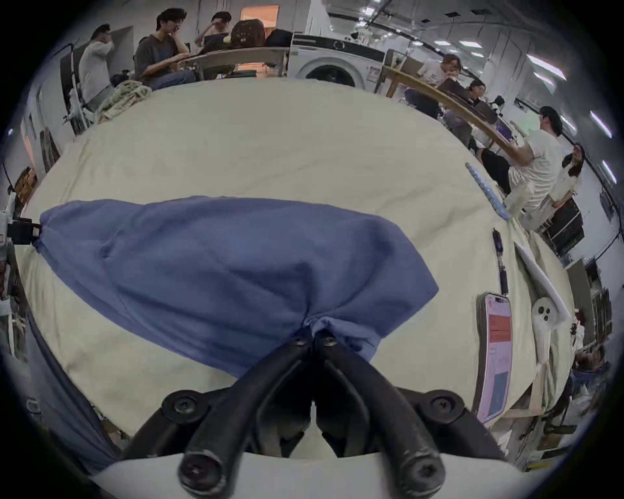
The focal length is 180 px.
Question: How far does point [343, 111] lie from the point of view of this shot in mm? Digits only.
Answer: 345

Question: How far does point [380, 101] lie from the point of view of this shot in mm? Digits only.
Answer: 522

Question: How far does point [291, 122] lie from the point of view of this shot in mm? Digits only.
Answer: 272

